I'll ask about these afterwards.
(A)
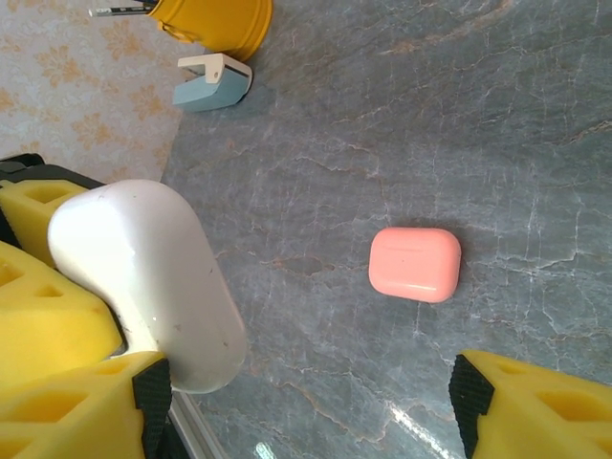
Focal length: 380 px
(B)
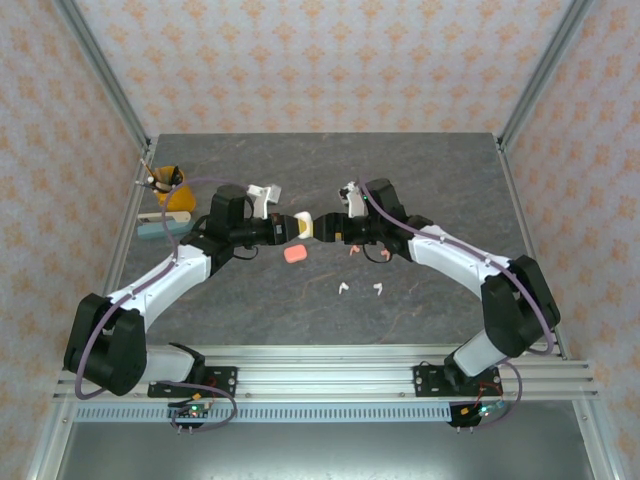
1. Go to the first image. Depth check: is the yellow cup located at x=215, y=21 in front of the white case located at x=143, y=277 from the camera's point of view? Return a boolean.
false
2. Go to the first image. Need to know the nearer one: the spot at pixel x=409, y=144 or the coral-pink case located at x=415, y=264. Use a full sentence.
For the spot at pixel x=409, y=144 versus the coral-pink case located at x=415, y=264, closer to the camera is the coral-pink case located at x=415, y=264.
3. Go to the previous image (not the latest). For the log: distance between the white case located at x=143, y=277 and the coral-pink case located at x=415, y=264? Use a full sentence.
distance from the white case located at x=143, y=277 to the coral-pink case located at x=415, y=264 is roughly 175mm
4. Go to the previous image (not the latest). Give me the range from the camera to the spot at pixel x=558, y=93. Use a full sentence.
The picture puts the spot at pixel x=558, y=93 at a depth of 205mm.
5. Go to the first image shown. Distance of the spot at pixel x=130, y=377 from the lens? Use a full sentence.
The spot at pixel x=130, y=377 appears at a camera distance of 75mm.
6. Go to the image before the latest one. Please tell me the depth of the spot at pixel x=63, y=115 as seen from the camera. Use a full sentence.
By my estimate, the spot at pixel x=63, y=115 is 544mm from the camera.
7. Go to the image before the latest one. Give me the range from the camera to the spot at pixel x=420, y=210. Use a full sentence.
Looking through the camera, the spot at pixel x=420, y=210 is about 253mm away.
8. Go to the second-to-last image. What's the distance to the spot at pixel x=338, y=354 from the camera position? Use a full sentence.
The z-distance from the camera to the spot at pixel x=338, y=354 is 278mm.
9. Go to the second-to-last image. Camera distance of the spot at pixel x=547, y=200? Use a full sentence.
The camera is separated from the spot at pixel x=547, y=200 by 199mm.
